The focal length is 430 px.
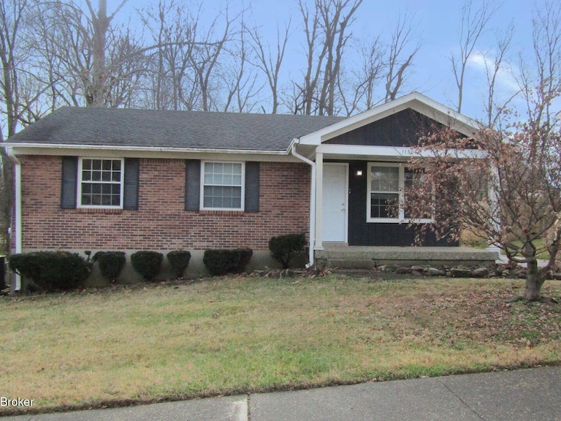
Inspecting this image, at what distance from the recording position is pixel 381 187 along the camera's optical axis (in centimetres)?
1098

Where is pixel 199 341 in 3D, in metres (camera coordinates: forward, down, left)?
(5.13, 1.55, 0.96)

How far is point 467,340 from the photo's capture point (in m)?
4.91

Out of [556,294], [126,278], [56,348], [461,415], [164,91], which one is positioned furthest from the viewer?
[164,91]

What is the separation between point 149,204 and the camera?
10.5 metres

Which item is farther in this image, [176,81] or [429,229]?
[176,81]

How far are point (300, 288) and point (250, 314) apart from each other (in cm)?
190

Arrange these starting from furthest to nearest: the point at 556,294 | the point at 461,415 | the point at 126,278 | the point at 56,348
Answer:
the point at 126,278
the point at 556,294
the point at 56,348
the point at 461,415

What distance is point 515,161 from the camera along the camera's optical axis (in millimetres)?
5402

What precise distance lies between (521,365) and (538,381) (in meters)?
0.34

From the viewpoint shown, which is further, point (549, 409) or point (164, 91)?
point (164, 91)

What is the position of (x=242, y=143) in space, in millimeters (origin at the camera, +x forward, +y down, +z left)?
(10660, -1643, 933)

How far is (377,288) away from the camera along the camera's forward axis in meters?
7.72

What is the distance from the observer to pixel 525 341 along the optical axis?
481cm

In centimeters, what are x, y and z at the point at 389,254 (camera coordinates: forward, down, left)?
(947, 98, -242)

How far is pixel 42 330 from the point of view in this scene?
20.4 feet

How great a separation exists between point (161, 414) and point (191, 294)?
4655mm

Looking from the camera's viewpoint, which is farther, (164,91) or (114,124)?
(164,91)

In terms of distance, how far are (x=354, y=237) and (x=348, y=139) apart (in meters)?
2.63

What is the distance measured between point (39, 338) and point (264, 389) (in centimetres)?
363

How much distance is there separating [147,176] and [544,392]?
30.0ft

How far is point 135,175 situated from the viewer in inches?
415

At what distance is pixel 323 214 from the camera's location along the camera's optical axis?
1093 cm
